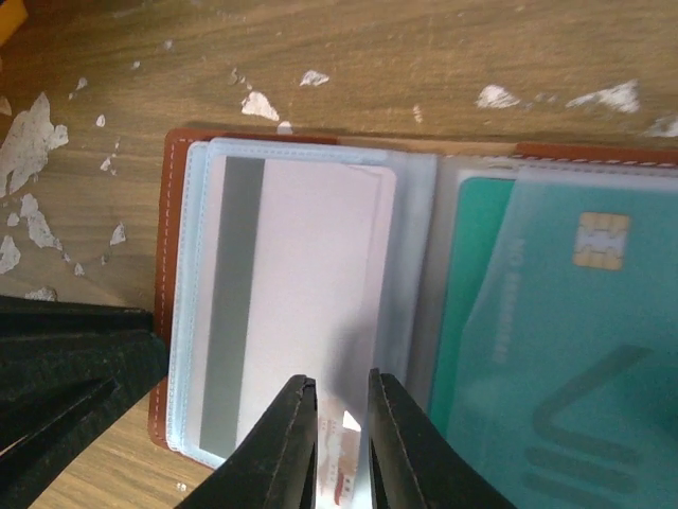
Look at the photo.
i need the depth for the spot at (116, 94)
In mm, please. Looks like 146 millimetres.
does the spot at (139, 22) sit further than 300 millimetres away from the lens nope
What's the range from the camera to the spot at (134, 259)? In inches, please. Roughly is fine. Roughly 6 inches from the viewpoint.
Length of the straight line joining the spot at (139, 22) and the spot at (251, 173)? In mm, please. roughly 80 millimetres
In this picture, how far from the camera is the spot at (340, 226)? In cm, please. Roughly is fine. Looks like 10 centimetres.
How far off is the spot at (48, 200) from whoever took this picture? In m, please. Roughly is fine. Estimated at 0.16 metres.
